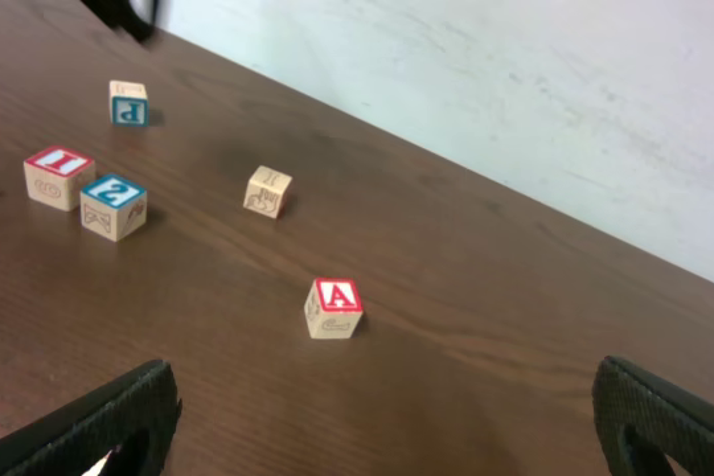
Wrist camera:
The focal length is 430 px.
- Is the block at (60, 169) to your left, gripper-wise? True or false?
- true
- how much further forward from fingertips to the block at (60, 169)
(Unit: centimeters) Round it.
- Looks like 21 centimeters.
